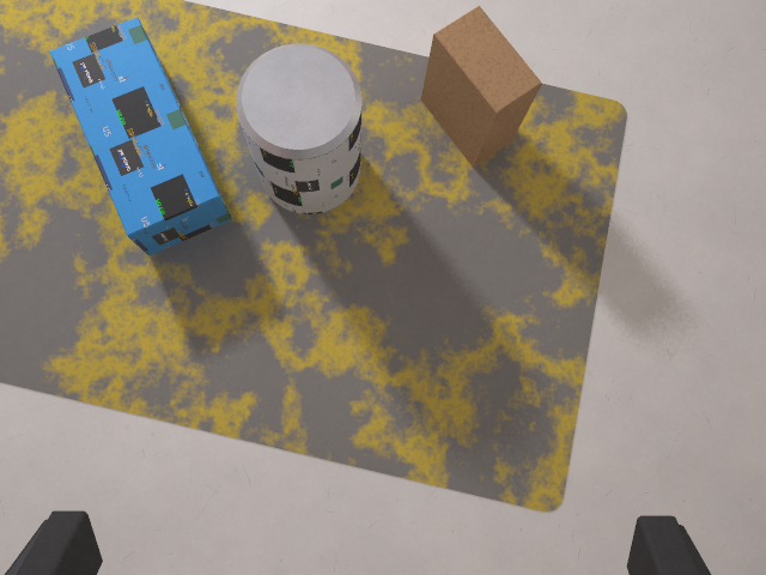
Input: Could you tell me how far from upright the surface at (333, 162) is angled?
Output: approximately 0°
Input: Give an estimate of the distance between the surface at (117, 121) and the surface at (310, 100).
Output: approximately 14.5cm
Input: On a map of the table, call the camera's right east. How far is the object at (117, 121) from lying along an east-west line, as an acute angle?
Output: approximately 64°
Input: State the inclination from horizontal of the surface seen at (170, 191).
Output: approximately 0°
